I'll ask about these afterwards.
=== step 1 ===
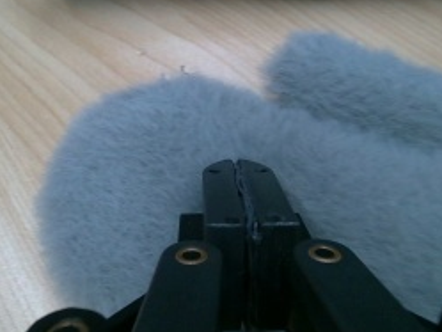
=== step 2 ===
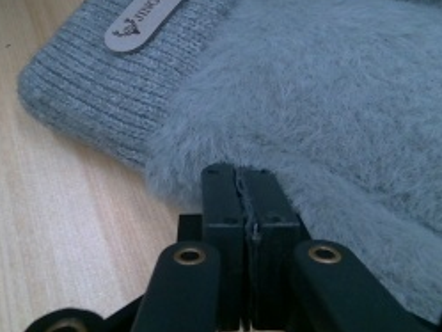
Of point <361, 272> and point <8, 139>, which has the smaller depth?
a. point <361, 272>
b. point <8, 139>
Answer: a. point <361, 272>
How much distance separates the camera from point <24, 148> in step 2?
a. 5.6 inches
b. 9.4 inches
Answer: a. 5.6 inches
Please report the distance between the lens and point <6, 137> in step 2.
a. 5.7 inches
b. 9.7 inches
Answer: a. 5.7 inches
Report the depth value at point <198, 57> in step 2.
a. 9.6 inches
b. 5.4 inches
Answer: b. 5.4 inches
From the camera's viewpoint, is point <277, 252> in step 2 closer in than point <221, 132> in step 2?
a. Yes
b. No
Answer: a. Yes
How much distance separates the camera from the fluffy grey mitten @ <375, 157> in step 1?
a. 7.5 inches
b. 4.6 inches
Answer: b. 4.6 inches
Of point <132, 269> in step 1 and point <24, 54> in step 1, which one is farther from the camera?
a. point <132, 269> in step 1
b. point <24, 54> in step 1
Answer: b. point <24, 54> in step 1
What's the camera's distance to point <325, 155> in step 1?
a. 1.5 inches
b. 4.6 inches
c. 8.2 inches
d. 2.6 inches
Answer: b. 4.6 inches
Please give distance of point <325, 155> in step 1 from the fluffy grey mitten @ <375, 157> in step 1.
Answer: 0.6 inches
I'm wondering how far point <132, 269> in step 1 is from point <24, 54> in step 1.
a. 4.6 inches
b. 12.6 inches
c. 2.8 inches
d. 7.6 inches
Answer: a. 4.6 inches
